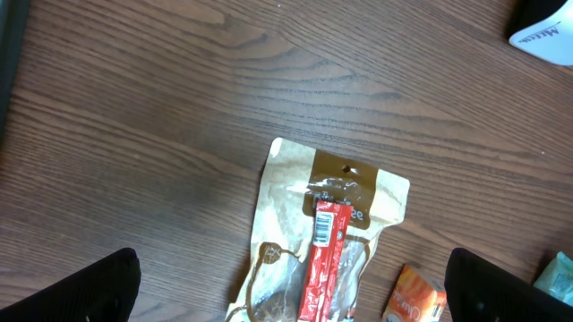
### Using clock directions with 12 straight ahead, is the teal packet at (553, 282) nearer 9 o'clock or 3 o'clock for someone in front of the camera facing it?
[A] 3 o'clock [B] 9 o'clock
[B]

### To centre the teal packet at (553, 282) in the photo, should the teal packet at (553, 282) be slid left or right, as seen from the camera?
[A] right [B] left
[B]

